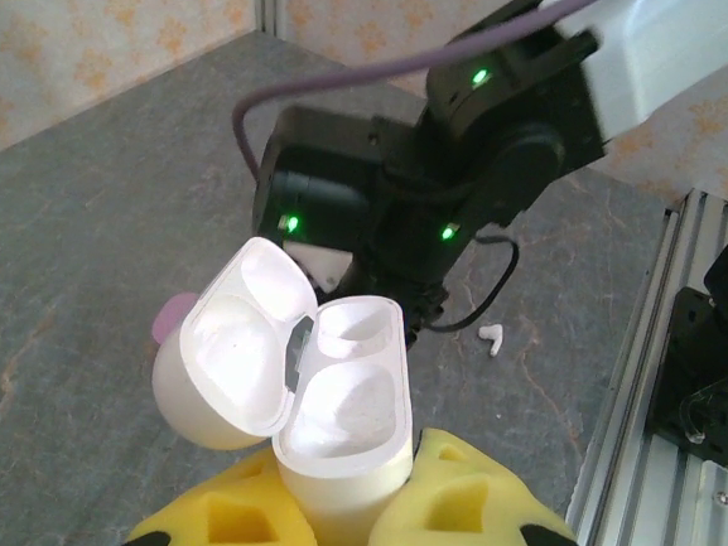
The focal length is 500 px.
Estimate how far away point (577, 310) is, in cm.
51.4
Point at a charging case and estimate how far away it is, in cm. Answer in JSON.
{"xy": [261, 365], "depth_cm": 8.1}
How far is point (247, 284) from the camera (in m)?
0.099
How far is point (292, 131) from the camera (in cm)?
23.1
